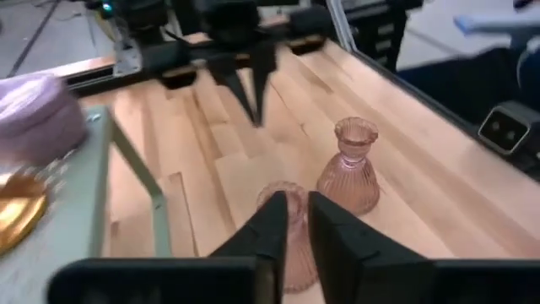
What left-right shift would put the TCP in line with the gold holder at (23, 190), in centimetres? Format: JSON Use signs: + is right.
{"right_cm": -15.7}

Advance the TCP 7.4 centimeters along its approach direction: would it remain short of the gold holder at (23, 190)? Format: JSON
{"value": false}

